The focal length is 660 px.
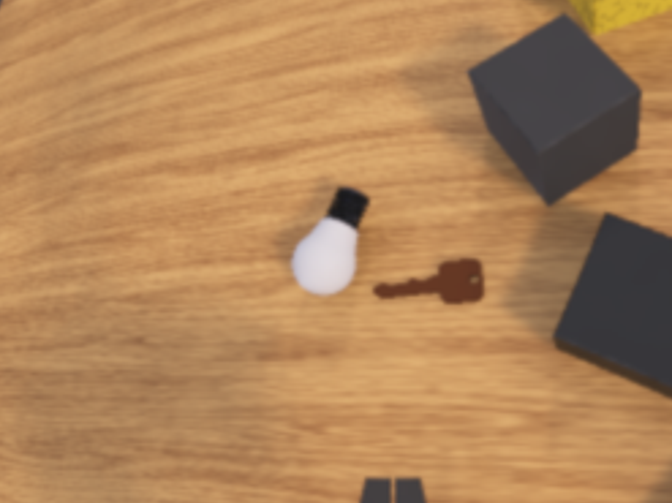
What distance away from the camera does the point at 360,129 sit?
326 millimetres

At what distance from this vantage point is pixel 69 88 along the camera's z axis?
43.6 centimetres

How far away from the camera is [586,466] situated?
232 mm

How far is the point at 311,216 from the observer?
0.319 m

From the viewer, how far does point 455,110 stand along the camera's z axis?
310 mm

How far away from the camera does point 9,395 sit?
361 mm

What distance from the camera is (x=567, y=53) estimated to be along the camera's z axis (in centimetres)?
24.3

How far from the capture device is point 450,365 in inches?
10.53

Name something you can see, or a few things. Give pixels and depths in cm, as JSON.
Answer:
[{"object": "bulb", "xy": [333, 243], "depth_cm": 28.1}]
